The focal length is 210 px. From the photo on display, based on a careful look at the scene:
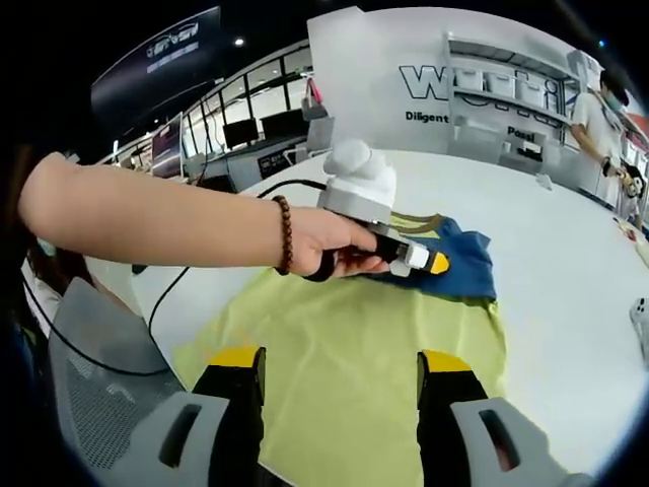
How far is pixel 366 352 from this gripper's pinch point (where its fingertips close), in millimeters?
88

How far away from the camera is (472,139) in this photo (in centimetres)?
142.1

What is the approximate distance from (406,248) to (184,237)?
0.198 m

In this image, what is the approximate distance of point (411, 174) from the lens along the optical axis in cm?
64.0

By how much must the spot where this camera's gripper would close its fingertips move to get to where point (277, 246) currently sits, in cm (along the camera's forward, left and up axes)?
(3.4, 5.7, 6.2)

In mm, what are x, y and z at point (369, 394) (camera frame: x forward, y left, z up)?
(164, -30, -128)

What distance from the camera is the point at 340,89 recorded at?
7.117 feet

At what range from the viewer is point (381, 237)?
20.6 centimetres

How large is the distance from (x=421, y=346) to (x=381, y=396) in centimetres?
6.7

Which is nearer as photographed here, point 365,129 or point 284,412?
point 284,412

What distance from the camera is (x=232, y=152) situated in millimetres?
2418

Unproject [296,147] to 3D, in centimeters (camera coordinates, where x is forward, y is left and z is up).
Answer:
(228.8, 47.1, 126.3)

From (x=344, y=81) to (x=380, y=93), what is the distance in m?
0.499

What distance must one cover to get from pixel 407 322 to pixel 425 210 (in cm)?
28.7

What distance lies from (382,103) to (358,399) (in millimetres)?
2866

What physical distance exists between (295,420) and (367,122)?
114.80 inches

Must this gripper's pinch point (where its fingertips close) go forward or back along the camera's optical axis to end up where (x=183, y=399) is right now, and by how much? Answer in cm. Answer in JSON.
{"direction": "back", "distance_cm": 7.9}

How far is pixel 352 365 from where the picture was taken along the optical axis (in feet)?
0.628

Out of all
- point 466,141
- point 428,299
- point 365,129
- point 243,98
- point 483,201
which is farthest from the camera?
point 243,98

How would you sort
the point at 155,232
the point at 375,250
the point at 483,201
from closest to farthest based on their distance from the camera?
the point at 155,232, the point at 375,250, the point at 483,201

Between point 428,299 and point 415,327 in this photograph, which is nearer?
point 415,327

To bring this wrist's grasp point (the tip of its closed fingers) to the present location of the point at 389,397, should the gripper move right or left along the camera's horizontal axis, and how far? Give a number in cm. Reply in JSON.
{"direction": "right", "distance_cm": 3.7}

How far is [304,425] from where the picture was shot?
0.144 meters

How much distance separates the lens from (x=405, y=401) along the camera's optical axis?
15.3cm

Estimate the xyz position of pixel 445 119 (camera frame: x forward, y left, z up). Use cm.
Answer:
(193.5, -129.8, 160.6)

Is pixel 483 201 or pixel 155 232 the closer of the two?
pixel 155 232

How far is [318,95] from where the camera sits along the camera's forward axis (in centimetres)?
214.6
